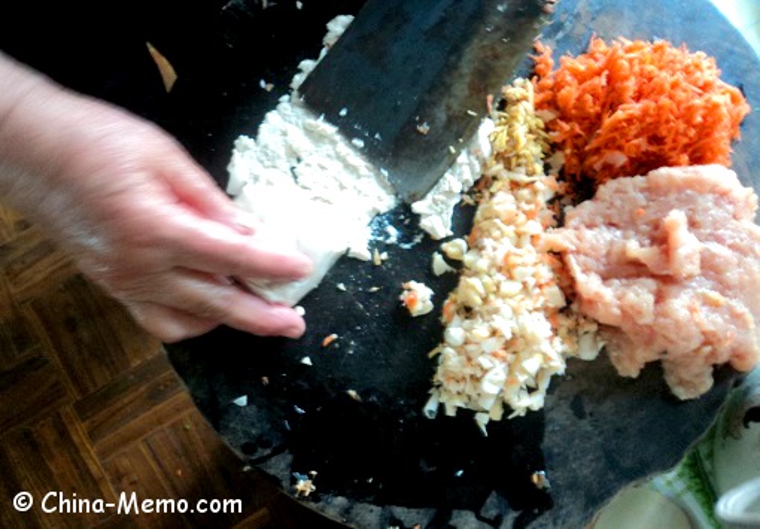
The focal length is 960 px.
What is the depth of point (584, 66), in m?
0.55
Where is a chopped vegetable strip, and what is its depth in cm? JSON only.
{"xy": [508, 285], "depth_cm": 52.7}
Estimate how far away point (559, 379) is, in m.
0.54
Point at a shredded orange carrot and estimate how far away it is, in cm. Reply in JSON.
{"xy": [637, 108], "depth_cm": 53.0}
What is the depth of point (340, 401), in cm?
52.8
